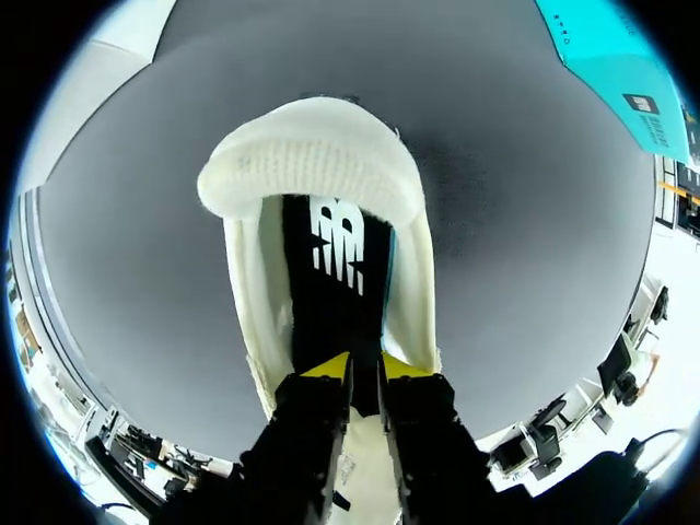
In the comparison between point (x=284, y=283) and point (x=529, y=403), the closer to the camera is point (x=284, y=283).
The distance between the lens and the black insole at (x=334, y=273) is 13 centimetres.
The estimated depth of point (x=429, y=81) from the camera is 12 centimetres.
Measured in 3D, the distance from the black insole at (x=334, y=273) to point (x=429, y=81) is 15 centimetres.
